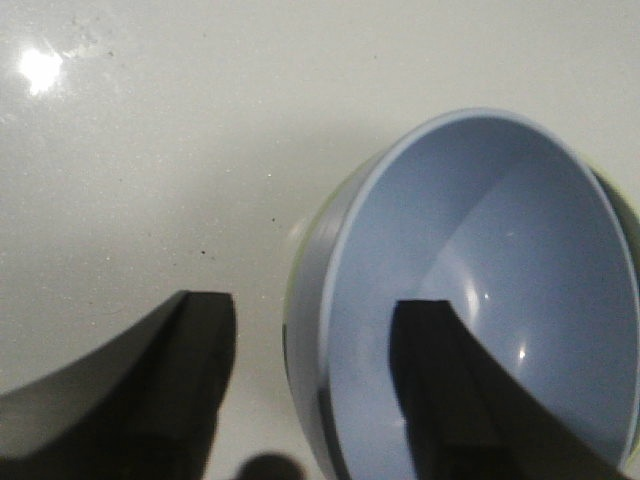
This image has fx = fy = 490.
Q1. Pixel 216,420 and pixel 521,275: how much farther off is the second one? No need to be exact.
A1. 4 inches

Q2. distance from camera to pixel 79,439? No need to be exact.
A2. 3 inches

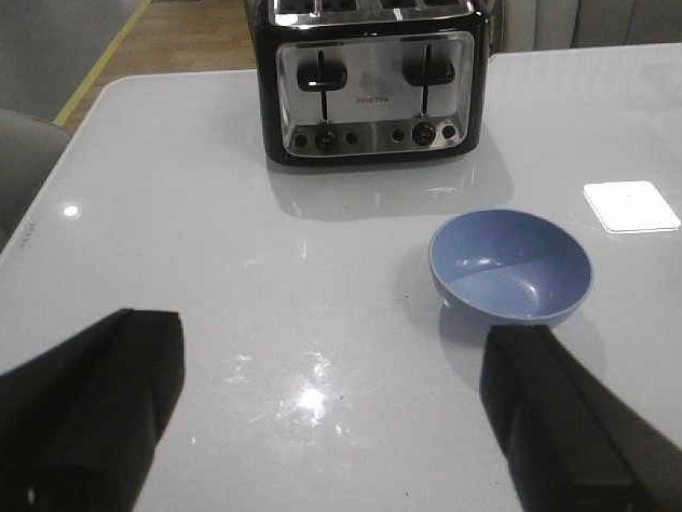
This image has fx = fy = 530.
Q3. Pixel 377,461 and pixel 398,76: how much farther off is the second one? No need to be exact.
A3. 7 inches

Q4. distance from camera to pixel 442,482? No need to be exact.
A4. 15 inches

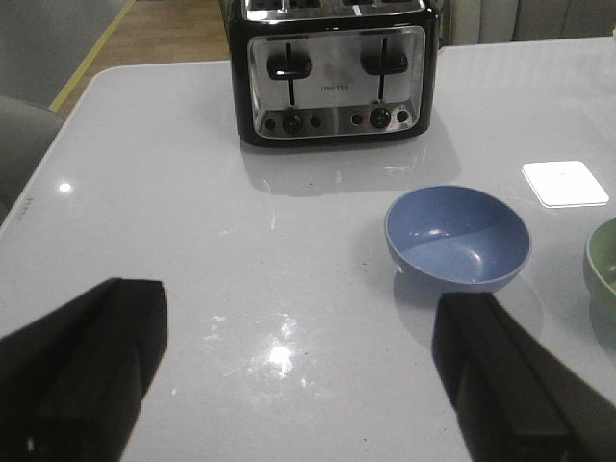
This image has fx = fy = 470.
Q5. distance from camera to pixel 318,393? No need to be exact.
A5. 16 inches

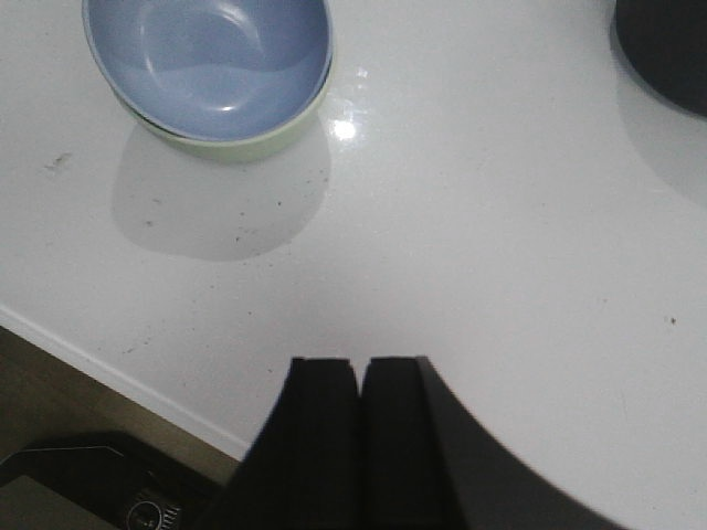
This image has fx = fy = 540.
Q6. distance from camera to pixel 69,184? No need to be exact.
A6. 14 inches

